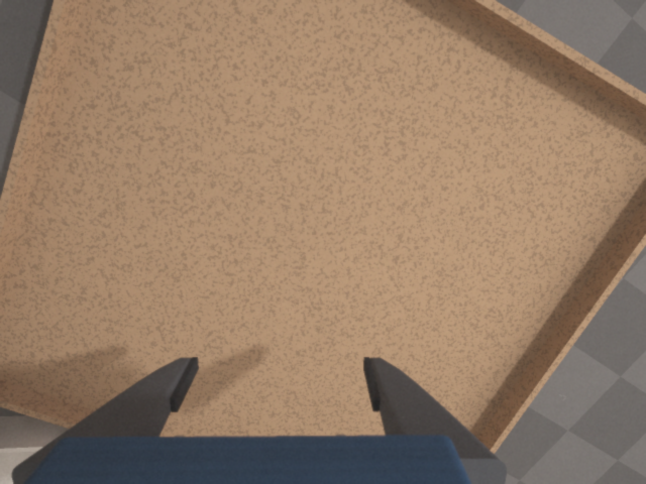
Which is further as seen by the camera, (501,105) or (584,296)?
(584,296)

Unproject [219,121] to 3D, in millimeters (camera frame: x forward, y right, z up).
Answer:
(160, -43, 50)

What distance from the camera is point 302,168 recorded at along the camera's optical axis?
0.167 m

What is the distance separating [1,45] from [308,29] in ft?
0.397

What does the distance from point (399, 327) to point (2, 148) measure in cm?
19.4

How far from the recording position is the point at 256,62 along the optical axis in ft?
0.505

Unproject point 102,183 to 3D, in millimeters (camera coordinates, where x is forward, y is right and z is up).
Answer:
(164, -95, 25)

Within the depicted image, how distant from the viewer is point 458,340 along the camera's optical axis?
0.641 ft

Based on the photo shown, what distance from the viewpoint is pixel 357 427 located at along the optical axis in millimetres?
207

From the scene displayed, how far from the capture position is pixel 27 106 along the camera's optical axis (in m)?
0.144

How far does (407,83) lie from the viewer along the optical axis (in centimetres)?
15.9

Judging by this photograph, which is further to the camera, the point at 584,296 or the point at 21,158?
the point at 584,296

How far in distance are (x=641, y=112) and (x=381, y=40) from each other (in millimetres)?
116

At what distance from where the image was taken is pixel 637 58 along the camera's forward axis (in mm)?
165

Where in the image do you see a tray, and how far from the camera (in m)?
[310,210], 0.172 m

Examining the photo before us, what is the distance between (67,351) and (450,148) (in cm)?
20.4

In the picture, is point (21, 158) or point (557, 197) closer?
point (21, 158)

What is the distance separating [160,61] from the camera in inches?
5.98
